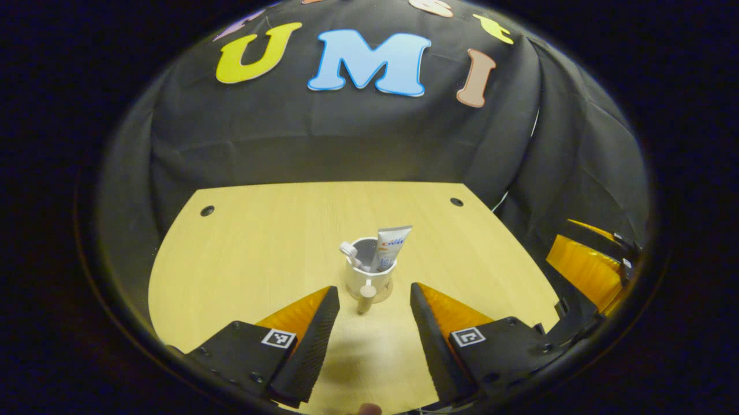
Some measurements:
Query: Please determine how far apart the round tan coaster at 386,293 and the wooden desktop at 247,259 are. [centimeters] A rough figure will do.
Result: 33 centimeters
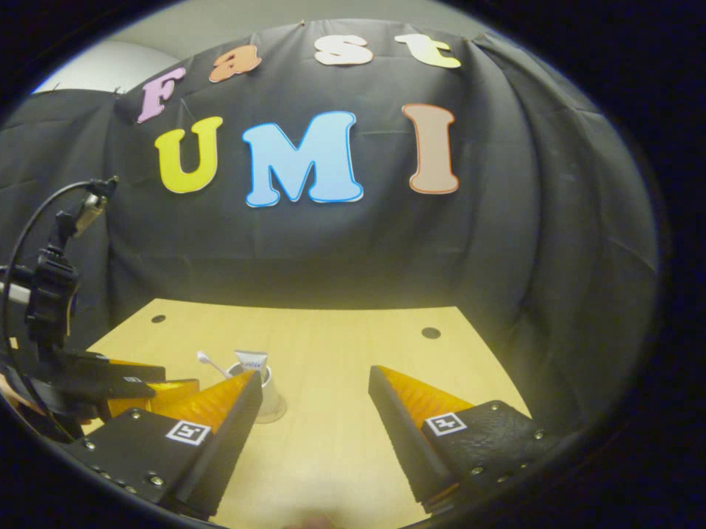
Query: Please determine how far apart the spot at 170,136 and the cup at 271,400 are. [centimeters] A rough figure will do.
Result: 101 centimeters
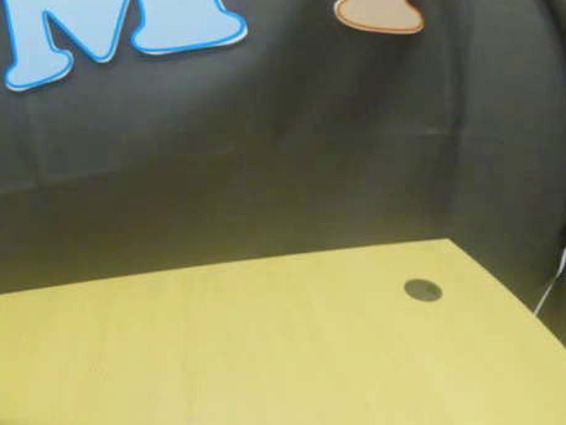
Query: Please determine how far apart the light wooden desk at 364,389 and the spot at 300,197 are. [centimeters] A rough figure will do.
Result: 33 centimeters
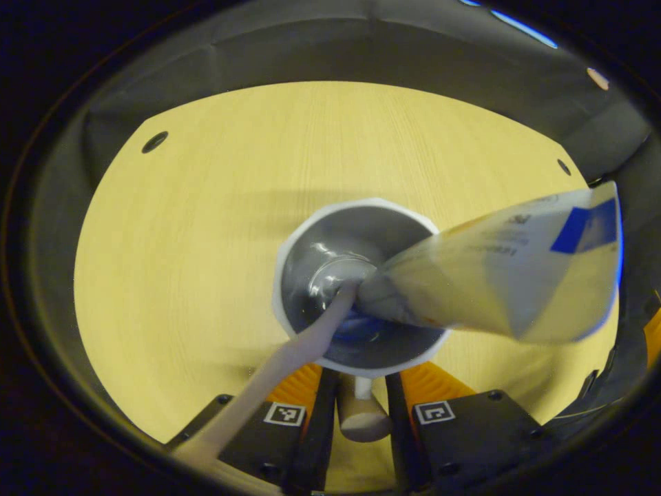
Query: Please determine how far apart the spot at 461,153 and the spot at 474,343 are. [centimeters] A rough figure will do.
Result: 25 centimeters
